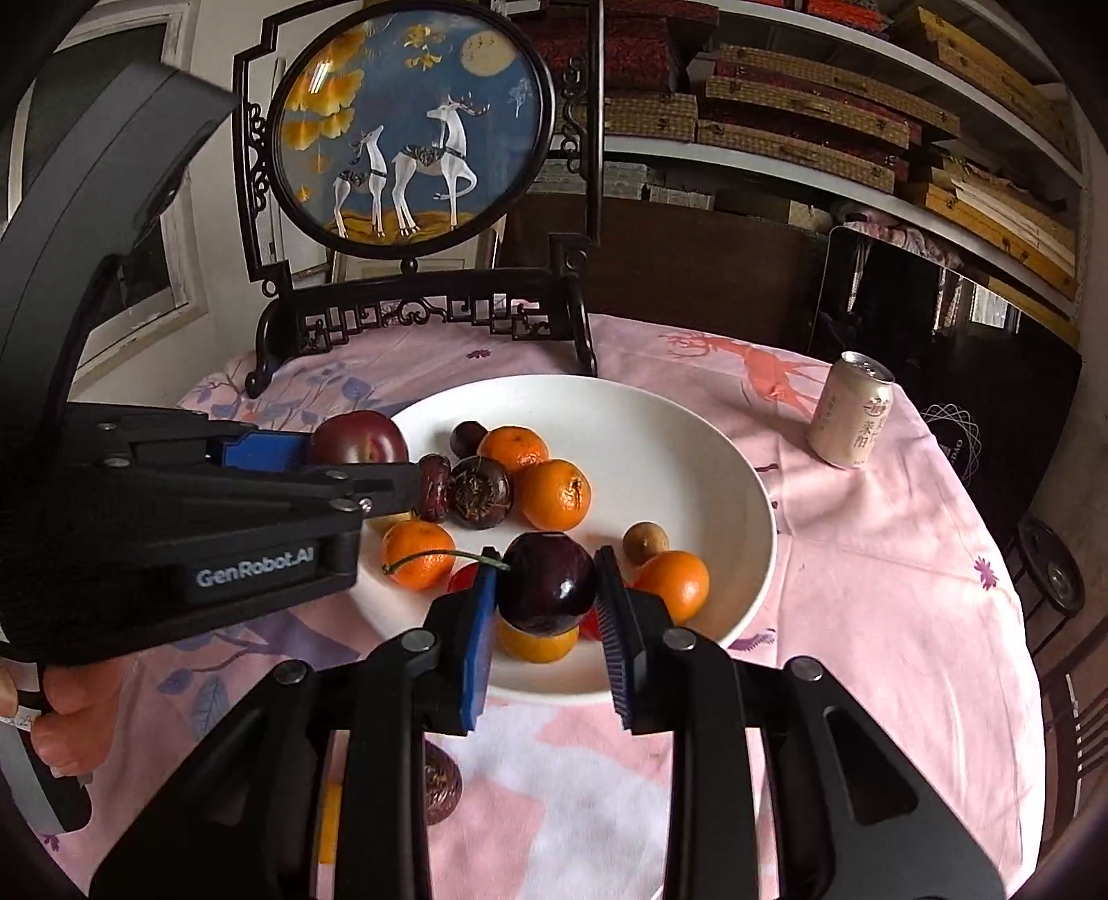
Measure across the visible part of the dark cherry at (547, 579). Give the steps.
Real size ~ 3.0 cm
Edges: (545, 636), (550, 532)
Apparent size = sqrt((550 - 545)**2 + (636 - 532)**2) = 104 px
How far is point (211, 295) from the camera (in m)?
0.928
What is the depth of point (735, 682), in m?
0.062
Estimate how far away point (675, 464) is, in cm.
29.1
